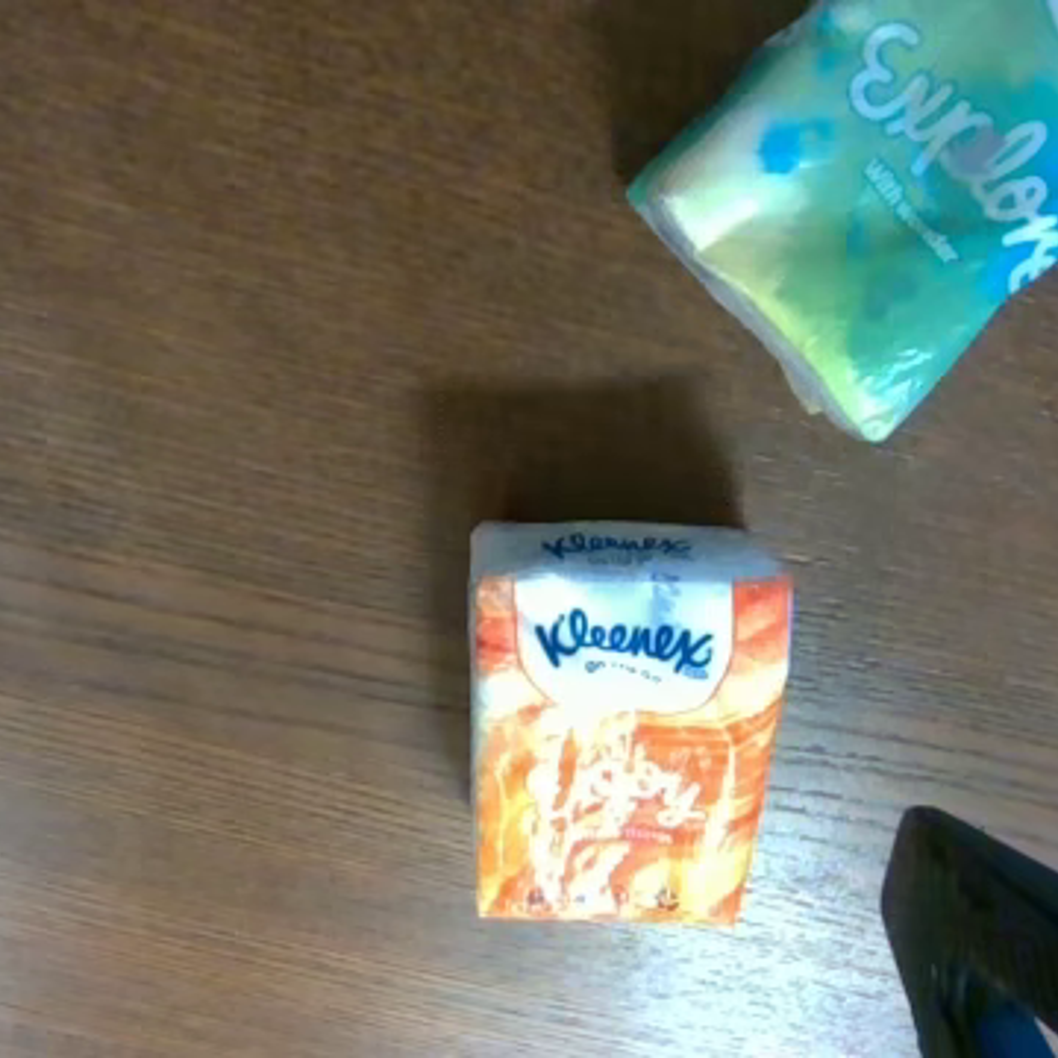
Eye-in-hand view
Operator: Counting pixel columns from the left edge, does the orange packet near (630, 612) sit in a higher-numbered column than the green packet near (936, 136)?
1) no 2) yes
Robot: 1
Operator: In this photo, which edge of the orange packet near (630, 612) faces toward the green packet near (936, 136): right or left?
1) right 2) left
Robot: 1
